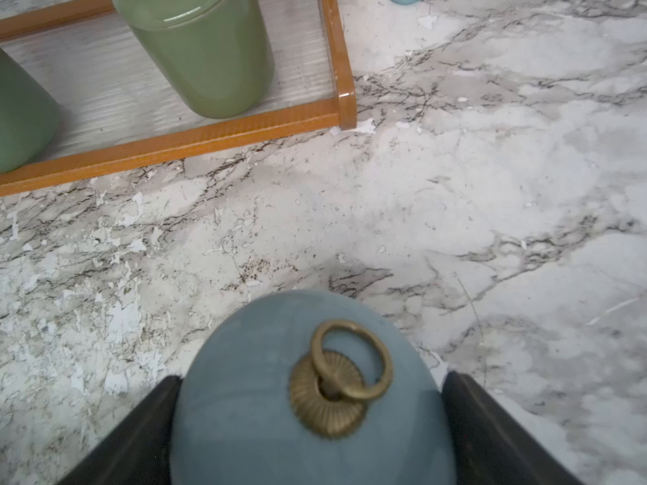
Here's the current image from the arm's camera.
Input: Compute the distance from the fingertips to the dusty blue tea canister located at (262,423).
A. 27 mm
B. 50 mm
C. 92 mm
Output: A. 27 mm
